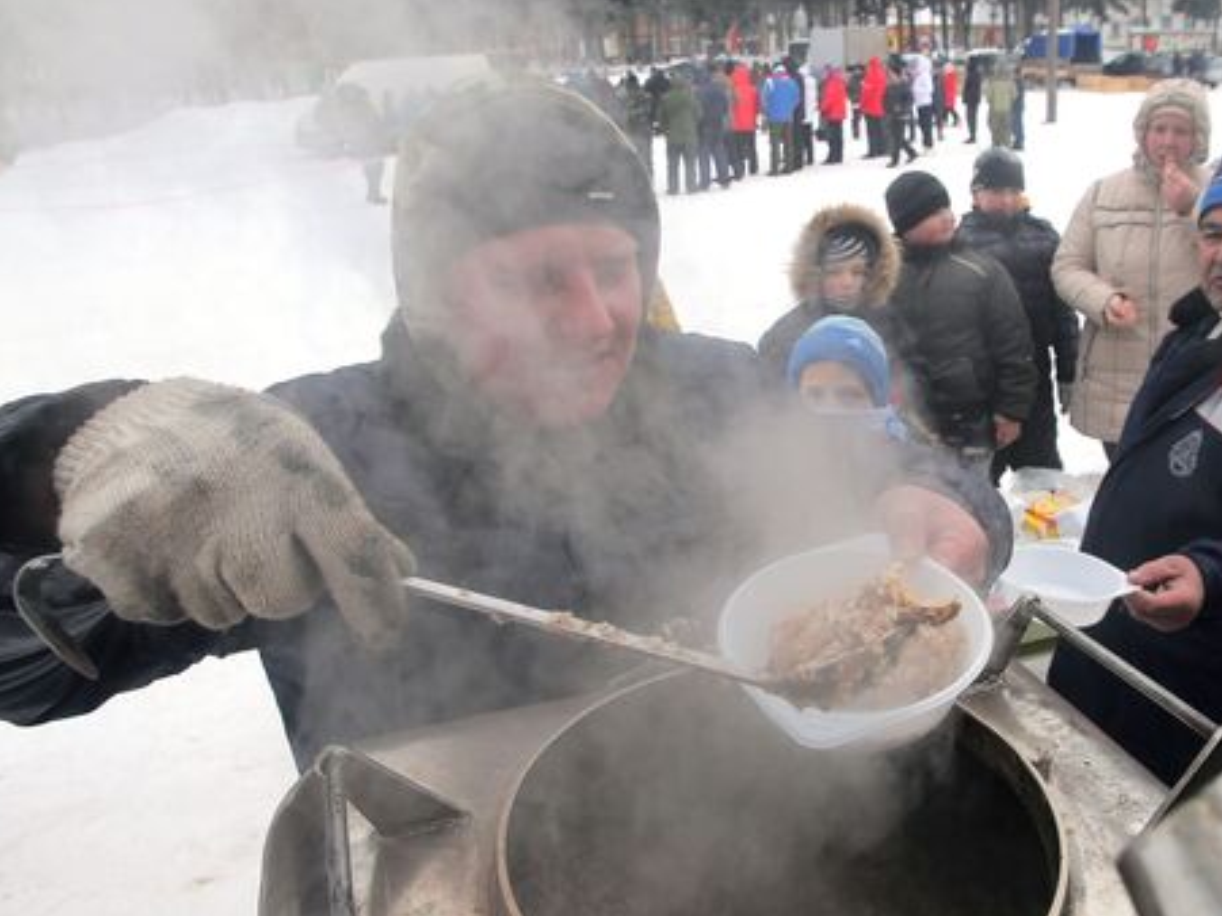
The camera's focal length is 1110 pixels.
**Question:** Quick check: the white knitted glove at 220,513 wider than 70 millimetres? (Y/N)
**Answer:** Y

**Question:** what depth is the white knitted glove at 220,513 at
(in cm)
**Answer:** It's 55.5 centimetres away.

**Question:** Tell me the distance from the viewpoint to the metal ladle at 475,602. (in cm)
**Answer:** Around 57.6 centimetres.

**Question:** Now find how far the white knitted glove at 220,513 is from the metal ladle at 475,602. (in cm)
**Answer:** That's roughly 13.2 centimetres.

